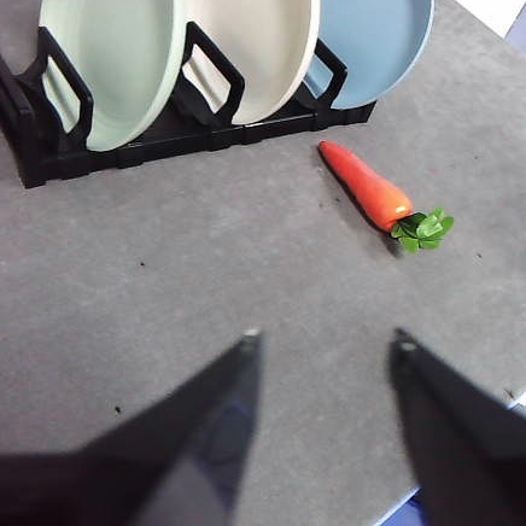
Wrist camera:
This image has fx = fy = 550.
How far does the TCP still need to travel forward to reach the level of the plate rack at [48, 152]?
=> 33.8 cm
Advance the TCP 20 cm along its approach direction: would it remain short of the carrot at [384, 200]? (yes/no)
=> yes
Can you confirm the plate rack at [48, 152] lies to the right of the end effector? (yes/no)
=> no
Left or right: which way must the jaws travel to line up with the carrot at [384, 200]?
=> right
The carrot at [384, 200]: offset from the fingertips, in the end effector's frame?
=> right by 5.7 cm; down by 8.6 cm; forward by 41.3 cm
